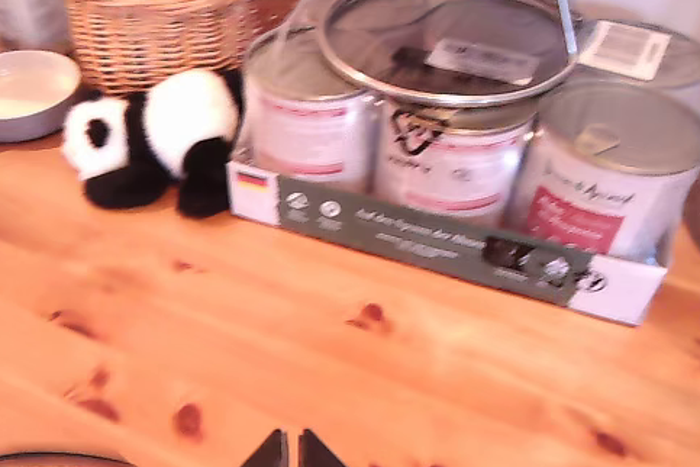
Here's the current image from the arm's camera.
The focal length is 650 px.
**Would the panda toy make it through a 9 in-wide passage?**
yes

**What size is the panda toy along its longest edge?**
5.5 in

**What is the Euclidean distance between the bowl at (9, 97) and the basket at (135, 39)?**
6.1 in

**Is the bowl or the panda toy the nearer one?**
the panda toy

**How far off is the basket at (135, 39) from whoever took this picture?**
21.8 in

